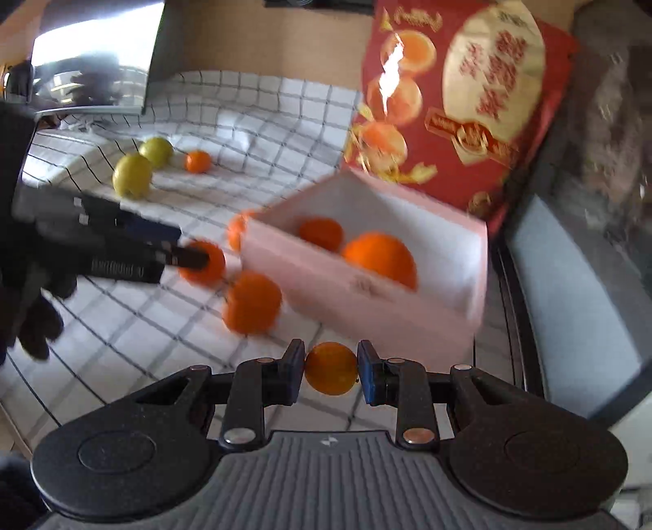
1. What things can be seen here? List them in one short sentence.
There are orange fruits, two green fruits, a pink box, a red snack bag, a checked cloth and black robot grippers.
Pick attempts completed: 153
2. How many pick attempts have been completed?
153 pick attempts
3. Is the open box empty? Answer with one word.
No
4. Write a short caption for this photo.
A robot gripper reaches toward a small orange fruit beside a pink box on a checked cloth.
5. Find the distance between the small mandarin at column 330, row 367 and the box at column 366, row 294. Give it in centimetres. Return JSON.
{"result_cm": 9.8}
